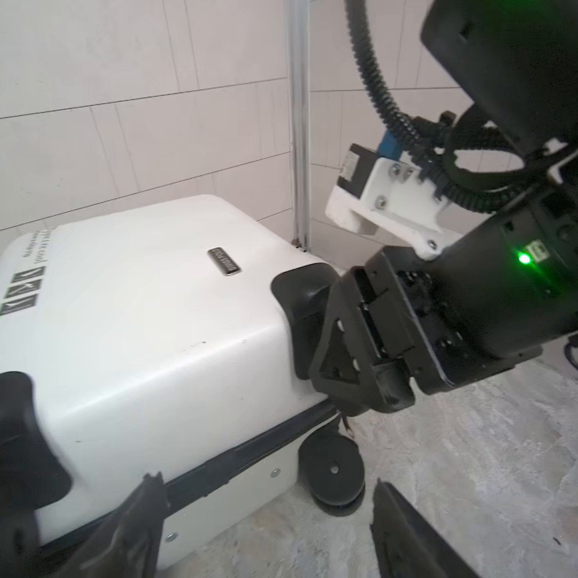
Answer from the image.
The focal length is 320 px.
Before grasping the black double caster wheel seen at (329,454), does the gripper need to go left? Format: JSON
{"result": false}
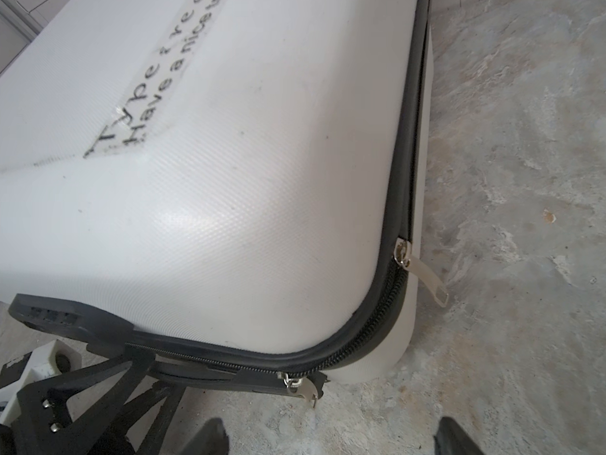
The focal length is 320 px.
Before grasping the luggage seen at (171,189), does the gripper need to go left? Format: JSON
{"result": true}
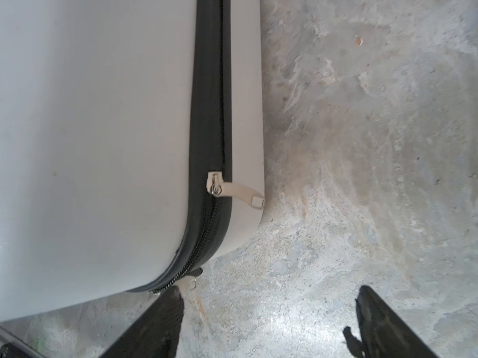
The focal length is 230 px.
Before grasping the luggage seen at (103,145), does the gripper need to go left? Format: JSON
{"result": true}
